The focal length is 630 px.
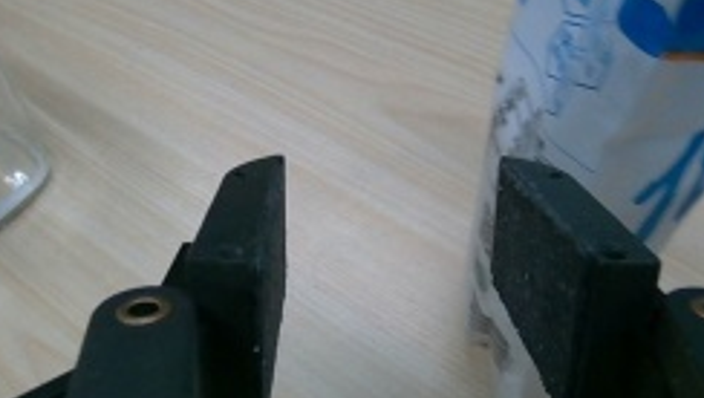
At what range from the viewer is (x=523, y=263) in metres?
0.092

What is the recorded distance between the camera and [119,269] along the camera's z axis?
24.5cm

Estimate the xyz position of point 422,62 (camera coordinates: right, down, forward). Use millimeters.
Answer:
(36, -71, 323)

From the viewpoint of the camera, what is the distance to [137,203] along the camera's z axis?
26.5 centimetres

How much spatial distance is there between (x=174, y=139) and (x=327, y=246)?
0.305 ft

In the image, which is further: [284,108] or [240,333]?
[284,108]

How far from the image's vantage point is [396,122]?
0.294 m

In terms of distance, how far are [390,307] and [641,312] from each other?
164mm

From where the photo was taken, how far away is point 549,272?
83mm

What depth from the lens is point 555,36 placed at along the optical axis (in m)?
0.134

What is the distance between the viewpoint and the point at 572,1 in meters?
0.128

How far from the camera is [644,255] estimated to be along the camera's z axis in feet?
0.245

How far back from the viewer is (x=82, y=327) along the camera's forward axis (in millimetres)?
230

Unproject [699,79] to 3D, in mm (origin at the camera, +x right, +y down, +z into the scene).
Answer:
(58, -20, 104)

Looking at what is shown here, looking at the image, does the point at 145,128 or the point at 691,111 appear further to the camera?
the point at 145,128

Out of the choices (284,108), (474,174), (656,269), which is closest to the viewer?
(656,269)

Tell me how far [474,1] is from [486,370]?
22.2cm

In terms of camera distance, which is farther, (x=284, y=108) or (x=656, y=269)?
(x=284, y=108)

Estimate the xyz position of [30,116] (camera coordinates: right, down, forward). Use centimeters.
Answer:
(-15.5, -4.0, 29.6)

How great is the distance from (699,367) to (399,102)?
0.251 meters

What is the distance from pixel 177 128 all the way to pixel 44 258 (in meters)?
0.083

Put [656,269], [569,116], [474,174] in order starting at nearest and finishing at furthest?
[656,269] < [569,116] < [474,174]

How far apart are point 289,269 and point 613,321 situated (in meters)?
0.180
